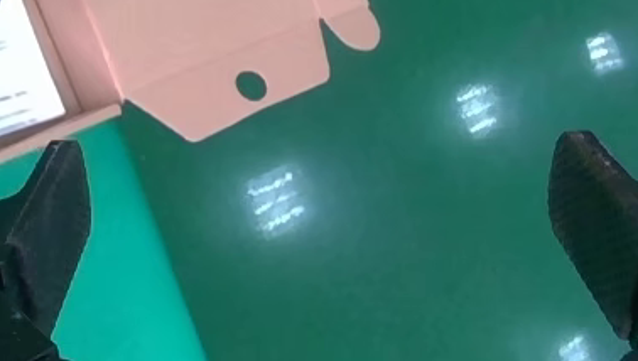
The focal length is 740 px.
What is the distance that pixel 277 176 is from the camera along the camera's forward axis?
2.006 ft

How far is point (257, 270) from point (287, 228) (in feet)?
0.159

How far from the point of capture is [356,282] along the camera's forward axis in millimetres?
653

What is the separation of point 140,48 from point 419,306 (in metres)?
0.375

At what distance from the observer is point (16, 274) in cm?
11.0

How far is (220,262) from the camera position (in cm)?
55.9

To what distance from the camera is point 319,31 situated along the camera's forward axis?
1.788 feet

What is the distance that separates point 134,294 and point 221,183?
0.371 ft

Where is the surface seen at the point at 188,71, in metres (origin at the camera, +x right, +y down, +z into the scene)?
(-0.087, -0.072, 0.482)

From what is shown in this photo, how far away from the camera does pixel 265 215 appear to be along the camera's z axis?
0.598m

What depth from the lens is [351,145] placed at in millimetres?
675

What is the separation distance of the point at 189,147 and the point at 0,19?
162 millimetres

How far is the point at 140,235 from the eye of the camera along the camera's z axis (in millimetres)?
510

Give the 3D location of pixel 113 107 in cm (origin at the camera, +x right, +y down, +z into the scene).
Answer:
(-13.0, -4.6, 45.5)

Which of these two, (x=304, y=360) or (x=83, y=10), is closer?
(x=83, y=10)

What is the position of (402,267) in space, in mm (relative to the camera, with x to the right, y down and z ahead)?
(76, 79, 697)

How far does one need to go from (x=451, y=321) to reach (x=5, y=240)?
2.127ft

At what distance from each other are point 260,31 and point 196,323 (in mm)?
216

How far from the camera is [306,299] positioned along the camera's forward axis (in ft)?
2.008
